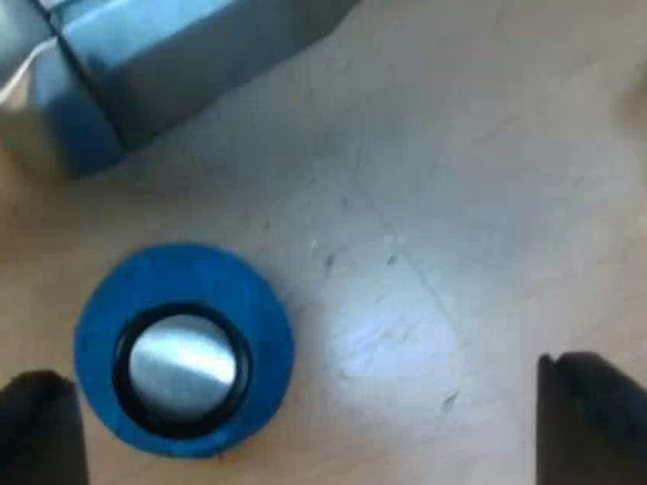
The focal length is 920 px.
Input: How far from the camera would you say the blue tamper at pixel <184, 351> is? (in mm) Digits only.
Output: 212
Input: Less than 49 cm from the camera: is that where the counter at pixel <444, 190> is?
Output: Yes
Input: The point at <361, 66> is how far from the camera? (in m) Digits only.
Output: 0.258
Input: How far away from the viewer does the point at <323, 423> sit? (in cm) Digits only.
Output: 24.0
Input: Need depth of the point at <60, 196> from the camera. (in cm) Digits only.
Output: 23.9
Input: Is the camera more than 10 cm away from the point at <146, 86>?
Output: Yes
